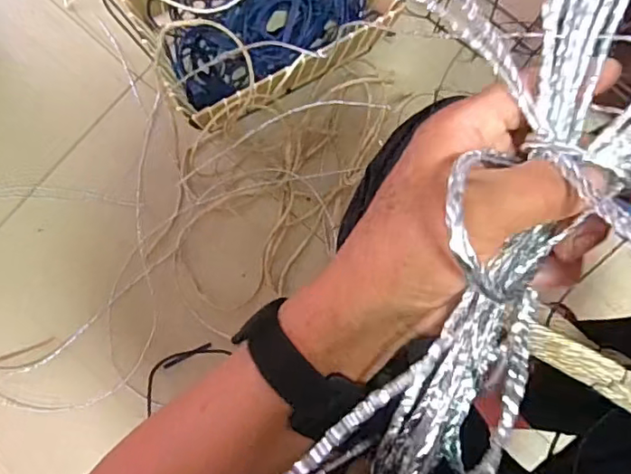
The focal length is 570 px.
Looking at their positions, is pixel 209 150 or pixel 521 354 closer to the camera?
pixel 521 354

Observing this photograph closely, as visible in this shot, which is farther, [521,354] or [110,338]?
[110,338]

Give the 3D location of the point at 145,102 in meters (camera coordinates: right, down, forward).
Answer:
(-0.272, -0.214, 0.903)

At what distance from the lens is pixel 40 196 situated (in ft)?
2.924

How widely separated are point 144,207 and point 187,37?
28.1 centimetres

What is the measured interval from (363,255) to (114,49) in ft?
2.678

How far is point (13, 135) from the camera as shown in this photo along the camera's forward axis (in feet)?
2.966

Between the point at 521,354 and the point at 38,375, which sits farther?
the point at 38,375

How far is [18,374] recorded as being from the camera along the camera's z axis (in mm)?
850

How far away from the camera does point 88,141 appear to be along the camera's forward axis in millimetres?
905

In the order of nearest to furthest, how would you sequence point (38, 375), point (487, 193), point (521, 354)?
point (487, 193)
point (521, 354)
point (38, 375)

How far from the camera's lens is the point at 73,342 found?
0.862 meters

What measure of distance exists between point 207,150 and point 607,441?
63.9 cm

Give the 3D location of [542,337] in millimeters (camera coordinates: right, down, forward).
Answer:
(126, 56, 325)

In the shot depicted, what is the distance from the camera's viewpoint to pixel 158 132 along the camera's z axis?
89.5cm

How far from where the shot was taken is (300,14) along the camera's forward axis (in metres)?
0.895

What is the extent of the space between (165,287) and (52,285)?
0.183 metres

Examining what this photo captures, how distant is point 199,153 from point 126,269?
21.2cm

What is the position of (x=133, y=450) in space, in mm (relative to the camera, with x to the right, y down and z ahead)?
(-92, 108, 280)

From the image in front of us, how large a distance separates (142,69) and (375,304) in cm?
80.0

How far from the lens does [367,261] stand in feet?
0.769

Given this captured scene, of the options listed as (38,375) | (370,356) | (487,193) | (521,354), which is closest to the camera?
(487,193)

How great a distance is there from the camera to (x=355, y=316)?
0.778 feet
